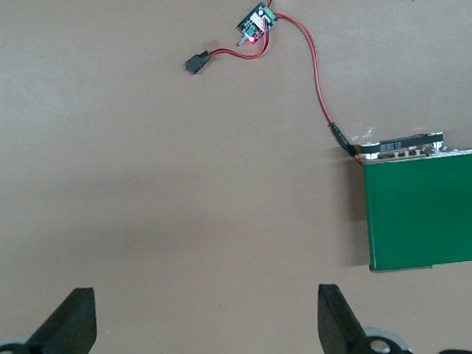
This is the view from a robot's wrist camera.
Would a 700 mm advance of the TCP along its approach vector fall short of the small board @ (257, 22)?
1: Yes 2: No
2
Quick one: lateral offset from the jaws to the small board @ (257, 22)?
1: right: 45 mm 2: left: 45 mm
1
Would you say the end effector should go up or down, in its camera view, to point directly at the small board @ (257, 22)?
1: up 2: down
1
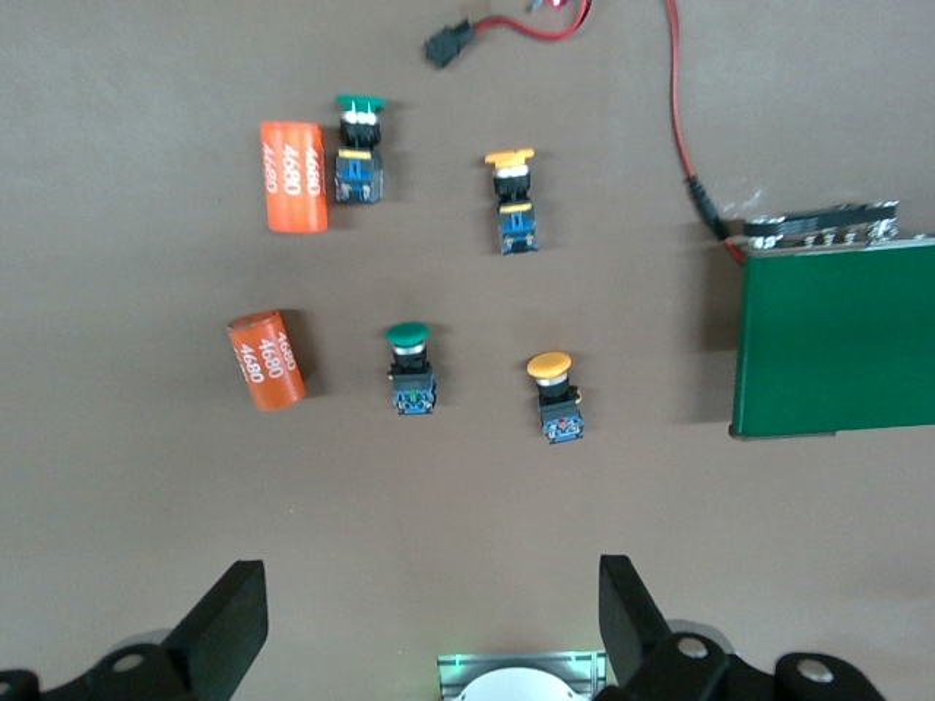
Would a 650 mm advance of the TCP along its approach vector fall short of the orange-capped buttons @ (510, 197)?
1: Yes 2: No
2
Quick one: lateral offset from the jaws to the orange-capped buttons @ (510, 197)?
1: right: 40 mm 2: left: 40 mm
1
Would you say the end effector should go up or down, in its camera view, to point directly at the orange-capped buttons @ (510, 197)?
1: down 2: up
2
